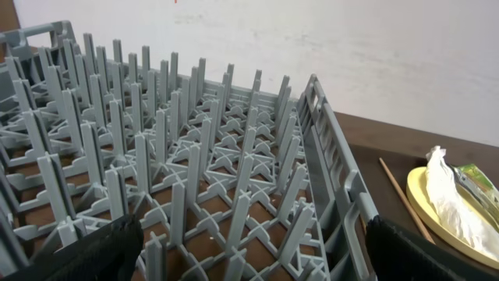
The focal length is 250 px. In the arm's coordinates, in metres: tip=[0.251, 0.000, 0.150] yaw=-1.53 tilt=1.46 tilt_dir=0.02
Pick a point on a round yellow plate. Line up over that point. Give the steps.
Round yellow plate: pixel (416, 178)
Spot straight below the gripper: below the image
Error right in the image ≈ 0.307 m
Error up in the image ≈ 0.254 m
Image right, in the arm's axes = (cos(yaw), sin(yaw)) = (cos(-1.53), sin(-1.53)) = (0.041, -0.999)
Image up, in the arm's axes = (-sin(yaw), cos(yaw)) = (0.999, 0.041)
Move = error right · image right + error up · image up = 0.307 · (0.041, -0.999) + 0.254 · (0.999, 0.041) = (0.266, -0.296) m
Goal = tip + move = (0.251, 0.000) + (0.266, -0.296) = (0.517, -0.296) m
Distance to move = √(0.266² + (-0.296)²) = 0.398 m
Lined up before moving (within 0.02 m)? 0.398 ≥ 0.02, so no
